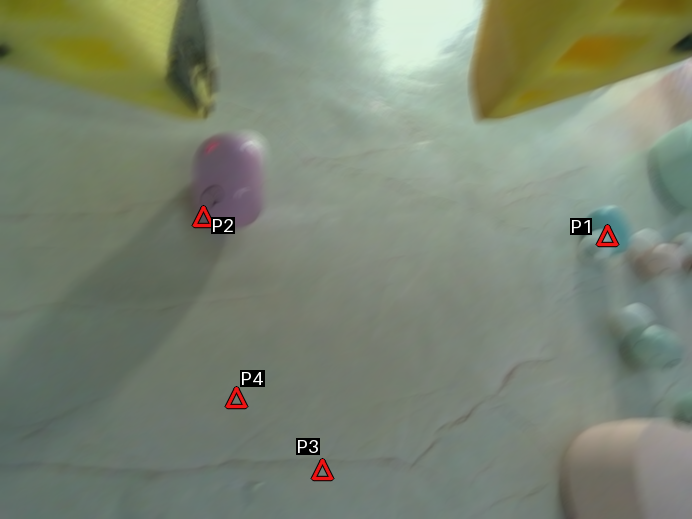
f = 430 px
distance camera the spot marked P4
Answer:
0.089 meters
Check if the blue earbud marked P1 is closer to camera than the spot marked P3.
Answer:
no
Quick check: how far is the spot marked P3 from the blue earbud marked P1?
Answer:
0.150 meters
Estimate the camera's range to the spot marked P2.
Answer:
0.098 meters
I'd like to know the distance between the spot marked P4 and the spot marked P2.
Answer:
0.041 meters
